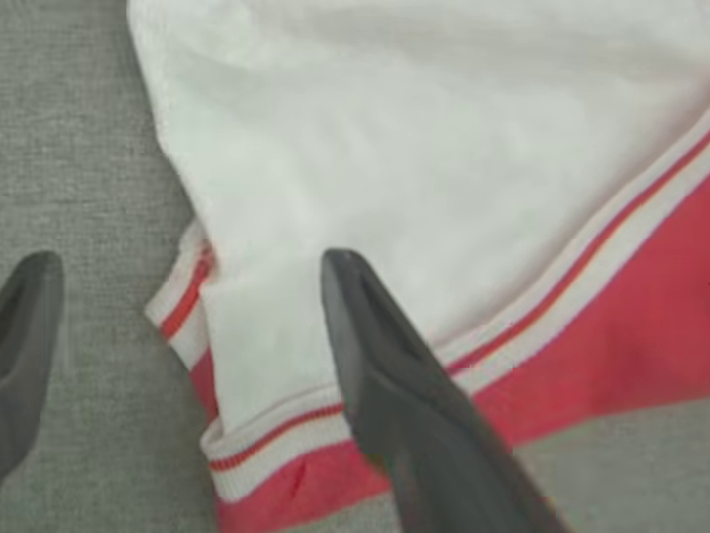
Prompt: Does the camera see the spot at pixel [447, 2] at a greater distance than the spot at pixel [678, 114]? (yes/no)
Response: No

Prompt: Which lies at the greater depth: the spot at pixel [70, 321] or the white sleeve at [436, 114]?
Response: The white sleeve at [436, 114]

Prompt: Give me the depth of the spot at pixel [671, 483].
Response: 20 cm

Prompt: In this image, is the spot at pixel [615, 297] over 30 cm away from the camera? (yes/no)
Response: No

Prompt: what is distance of the spot at pixel [23, 340] to the camera
Response: 8 cm

Prompt: Depth reading at the spot at pixel [455, 258]?
Response: 16 cm

Prompt: What is the true 3D distance from the spot at pixel [70, 321] to the white sleeve at [436, 114]?
Response: 10 cm

